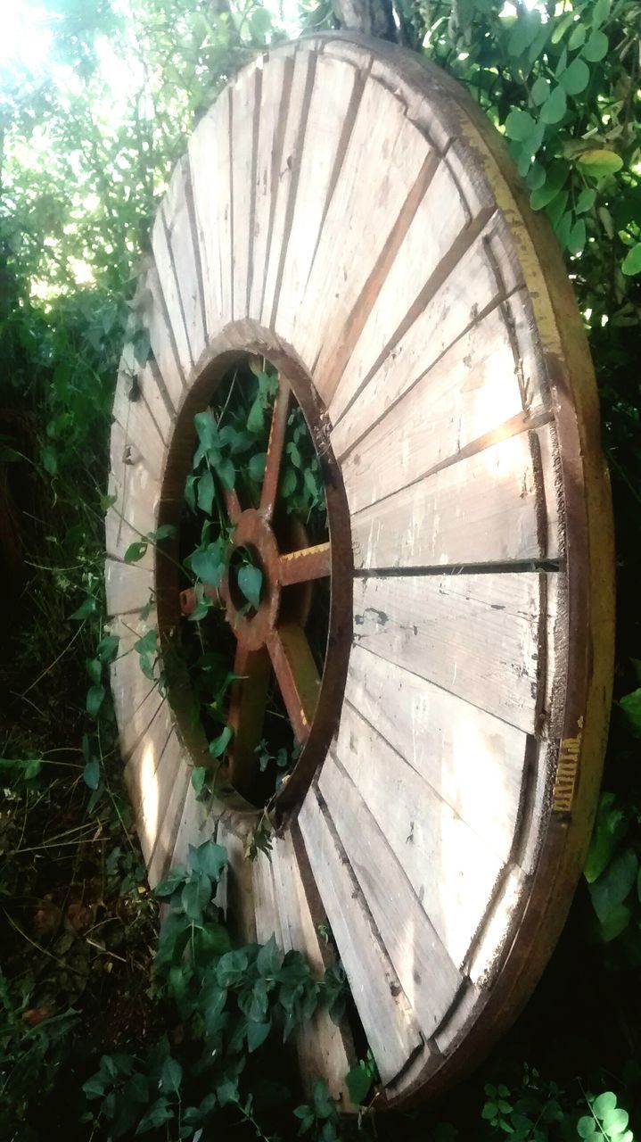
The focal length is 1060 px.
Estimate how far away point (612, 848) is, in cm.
148.3
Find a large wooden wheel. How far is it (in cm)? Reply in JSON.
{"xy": [417, 546], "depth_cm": 156.8}
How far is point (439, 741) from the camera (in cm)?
151.5
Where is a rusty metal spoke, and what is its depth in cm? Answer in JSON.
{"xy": [248, 714], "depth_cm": 231.0}
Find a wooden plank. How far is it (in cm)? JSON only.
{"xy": [359, 228], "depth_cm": 167.4}
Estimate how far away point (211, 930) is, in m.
2.156
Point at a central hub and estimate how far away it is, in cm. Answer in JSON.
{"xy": [269, 569], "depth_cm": 207.8}
